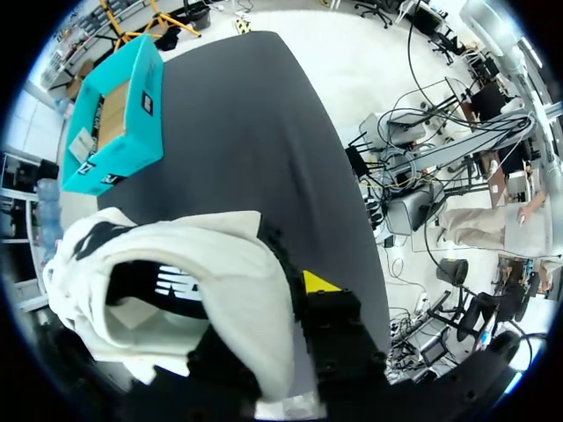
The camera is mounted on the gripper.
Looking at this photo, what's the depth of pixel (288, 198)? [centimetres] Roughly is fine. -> about 39 cm
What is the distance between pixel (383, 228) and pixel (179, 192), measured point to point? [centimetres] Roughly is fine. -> about 115 cm
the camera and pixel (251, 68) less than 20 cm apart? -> no
